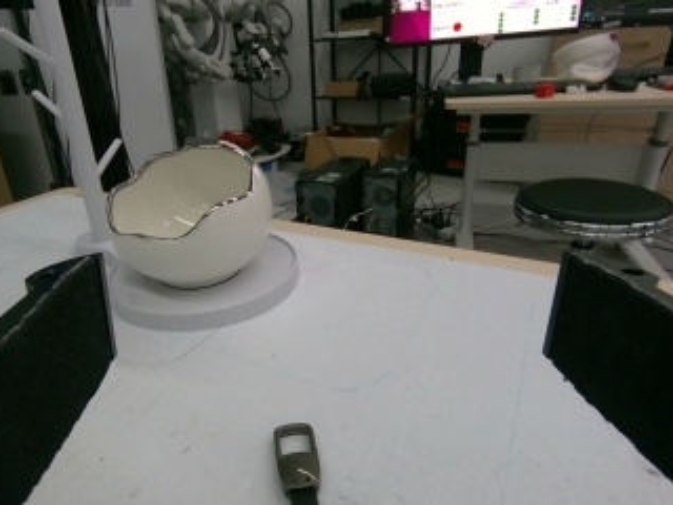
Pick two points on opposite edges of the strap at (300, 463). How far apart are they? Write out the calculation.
Real size: about 1.9 cm
Edges: (278, 466), (317, 462)
Size in the image = sqrt((317 - 278)^2 + (466 - 462)^2) = 39 px
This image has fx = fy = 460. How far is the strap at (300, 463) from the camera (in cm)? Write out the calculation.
Distance = focal length * real size / size in the image = 460 * 1.9 / 39 = 22.4 cm
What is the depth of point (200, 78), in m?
3.008
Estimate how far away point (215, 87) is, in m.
3.134
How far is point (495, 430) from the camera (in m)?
0.240
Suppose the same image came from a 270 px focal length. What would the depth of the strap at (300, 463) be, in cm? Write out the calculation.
Distance = focal length * real size / size in the image = 270 * 1.9 / 39 = 13.2 cm
